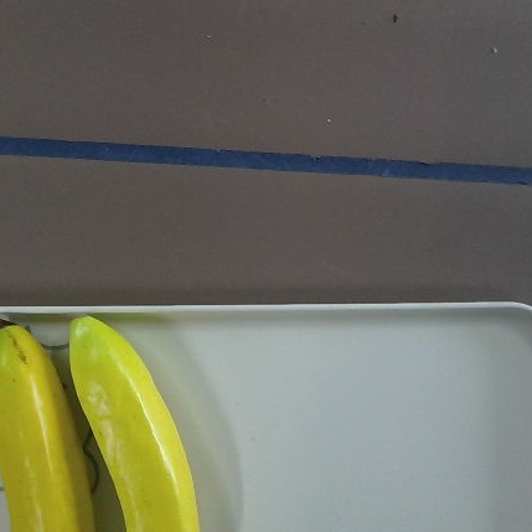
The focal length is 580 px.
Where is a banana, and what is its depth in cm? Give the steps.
Position in the image: (130, 419)
Opposite edges: (96, 439), (169, 413)
Size in pixels = √((169 - 96)² + (439 - 413)²) = 77 px
Actual size ≈ 3.8 cm
Depth = focal length · actual size / size in pixels = 580 · 3.8 / 77 = 28.6 cm
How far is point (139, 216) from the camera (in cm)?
32.0
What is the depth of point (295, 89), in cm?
32.6
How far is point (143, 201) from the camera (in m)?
0.321
